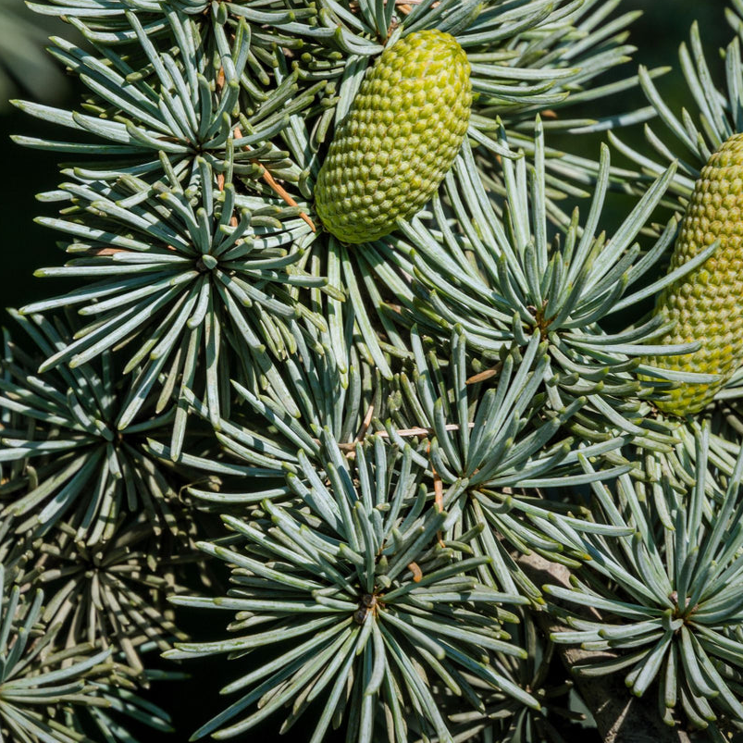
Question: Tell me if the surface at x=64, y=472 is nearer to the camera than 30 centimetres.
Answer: Yes

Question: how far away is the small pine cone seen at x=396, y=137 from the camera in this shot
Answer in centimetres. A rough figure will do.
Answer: 19 centimetres

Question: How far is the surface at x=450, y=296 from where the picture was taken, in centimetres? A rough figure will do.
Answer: 21 centimetres

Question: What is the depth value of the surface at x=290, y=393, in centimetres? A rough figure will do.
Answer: 21 centimetres

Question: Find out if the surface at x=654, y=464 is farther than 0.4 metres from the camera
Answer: No

